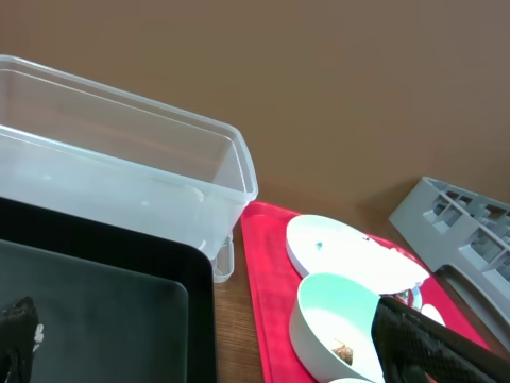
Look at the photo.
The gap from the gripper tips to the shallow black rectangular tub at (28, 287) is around 24.2 cm.
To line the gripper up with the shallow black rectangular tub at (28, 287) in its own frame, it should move 14.8 cm left and 12.2 cm down.
